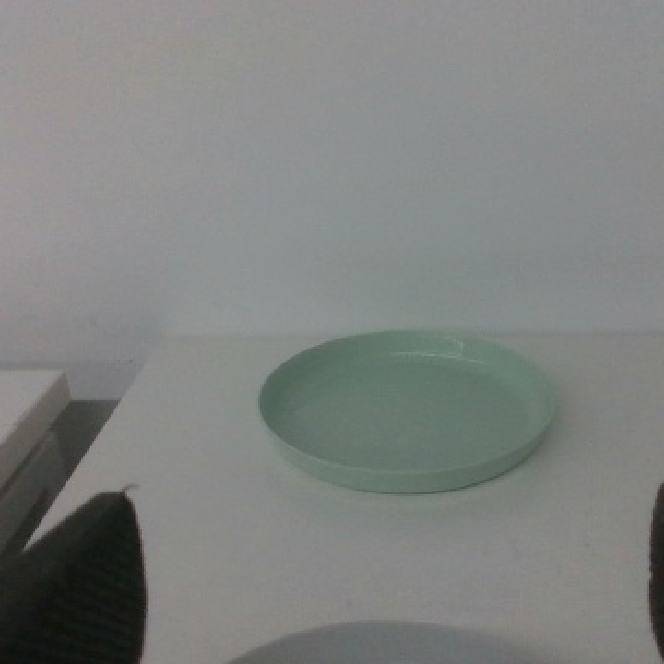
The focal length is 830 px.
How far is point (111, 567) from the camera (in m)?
0.104
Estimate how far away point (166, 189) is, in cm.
60.7
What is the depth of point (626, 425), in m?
0.513
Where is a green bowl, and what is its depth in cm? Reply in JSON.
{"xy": [408, 410], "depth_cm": 53.9}
